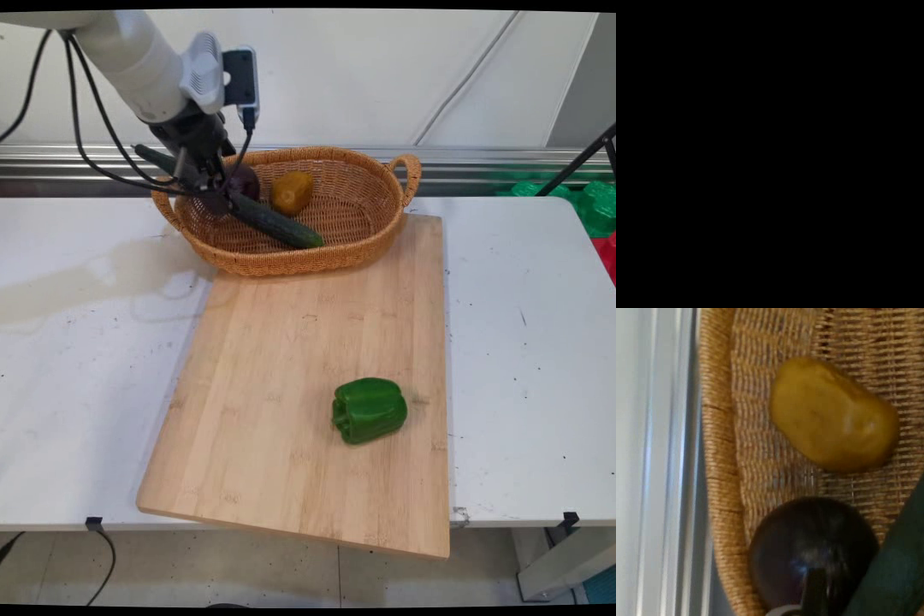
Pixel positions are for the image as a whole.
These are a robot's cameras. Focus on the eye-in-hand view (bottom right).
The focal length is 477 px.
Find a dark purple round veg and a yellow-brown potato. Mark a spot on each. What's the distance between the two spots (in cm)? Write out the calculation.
Dark purple round veg: pixel (813, 554), depth ≈ 27.1 cm
Yellow-brown potato: pixel (834, 423), depth ≈ 29.3 cm
Difference across the image ≈ 7.9 cm
Depth difference = 29.3 − 27.1 = 2.2 cm
Total distance = √(difference across the image² + depth difference²) = √(7.9² + 2.2²) = 8.2 cm
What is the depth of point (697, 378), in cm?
43.0
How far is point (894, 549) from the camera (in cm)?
25.3
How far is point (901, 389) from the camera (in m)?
0.324
